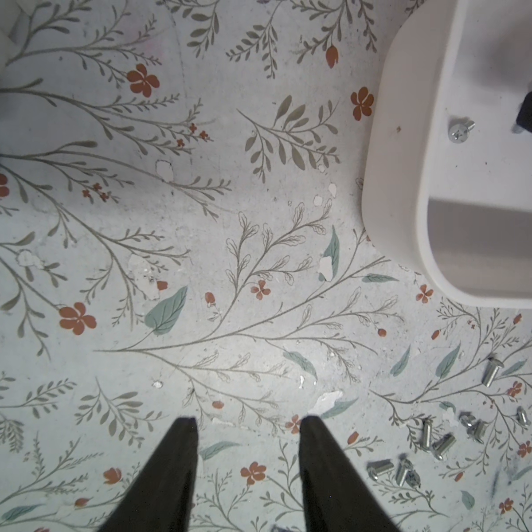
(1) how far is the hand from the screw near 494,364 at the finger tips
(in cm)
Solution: 25.1 centimeters.
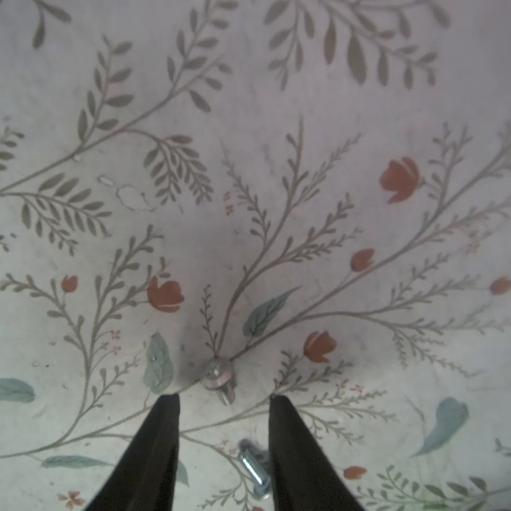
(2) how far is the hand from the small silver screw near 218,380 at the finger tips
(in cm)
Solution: 1.2 centimeters.
